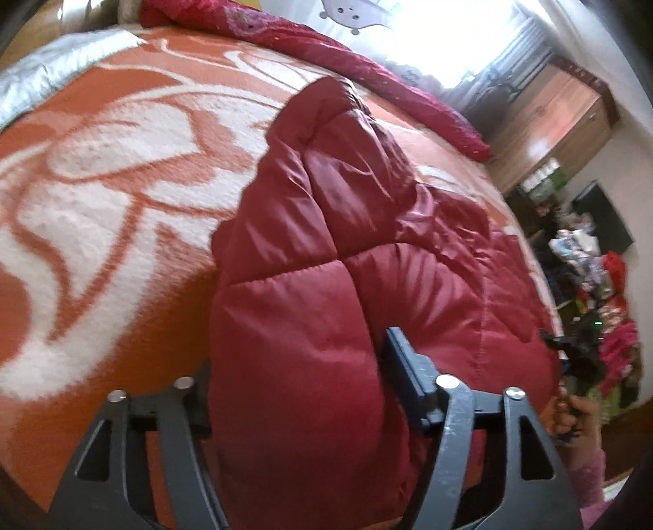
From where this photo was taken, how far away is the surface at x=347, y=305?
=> 0.098 metres.
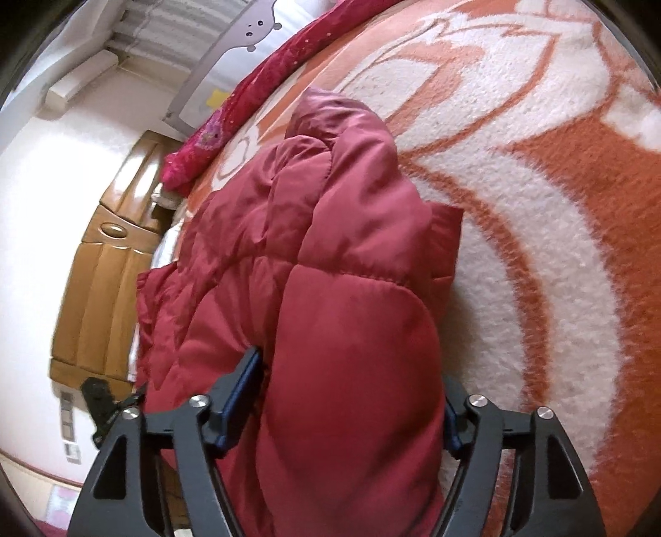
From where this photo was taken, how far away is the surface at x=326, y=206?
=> 0.095 metres.
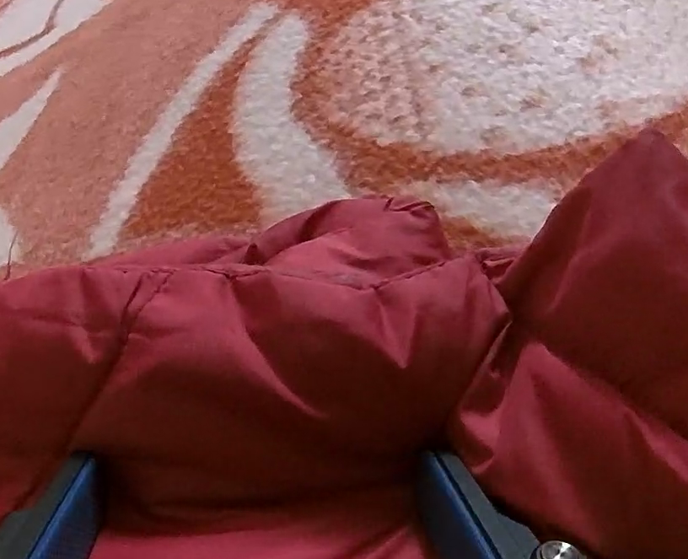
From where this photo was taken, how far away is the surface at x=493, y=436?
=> 0.103 metres.
